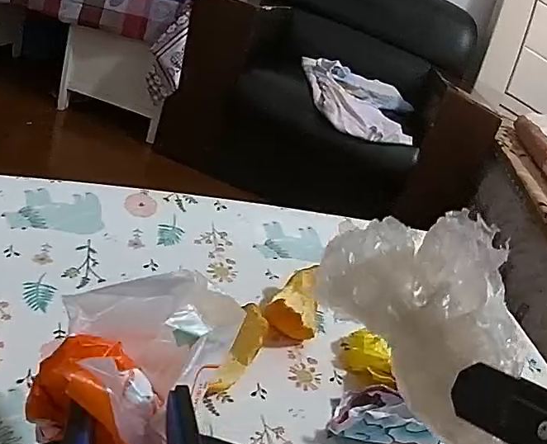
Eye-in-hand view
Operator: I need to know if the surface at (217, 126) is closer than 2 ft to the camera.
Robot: nope
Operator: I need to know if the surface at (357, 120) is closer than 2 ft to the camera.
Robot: nope
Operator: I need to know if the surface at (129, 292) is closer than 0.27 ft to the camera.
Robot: nope
